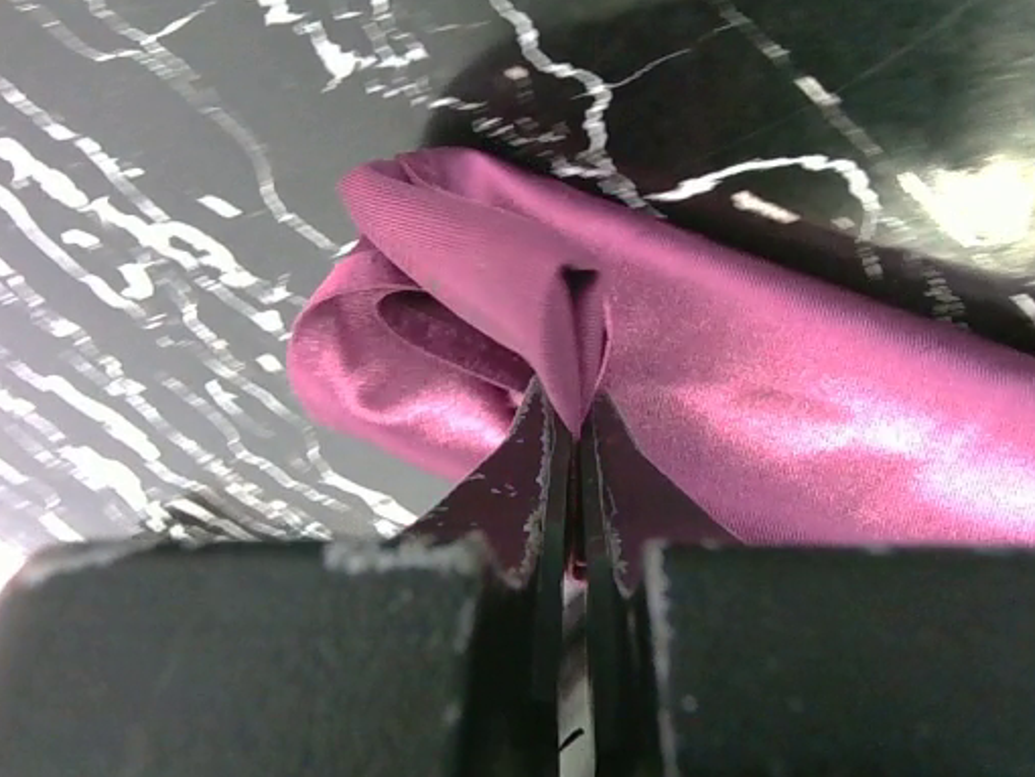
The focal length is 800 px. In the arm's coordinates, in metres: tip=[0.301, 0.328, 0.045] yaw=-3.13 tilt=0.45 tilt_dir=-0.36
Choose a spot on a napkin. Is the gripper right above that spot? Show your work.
Napkin: pixel (822, 398)
Spot straight below the gripper: (626, 326)
Gap right in the picture ≈ 0.041 m
Gap up in the picture ≈ -0.009 m
Picture right, in the arm's axes = (cos(yaw), sin(yaw)) = (cos(-3.13), sin(-3.13)) = (-1.000, -0.012)
Picture up, in the arm's axes = (-sin(yaw), cos(yaw)) = (0.012, -1.000)
Move = gap right × picture right + gap up × picture up = 0.041 × (-1.000, -0.012) + (-0.009) × (0.012, -1.000) = (-0.041, 0.009) m
New position = tip + move = (0.301, 0.328) + (-0.041, 0.009) = (0.260, 0.337) m
Length of the move = √((-0.041)² + 0.009²) = 0.042 m
Lined up (within 0.02 m)? 0.042 ≥ 0.02, so no
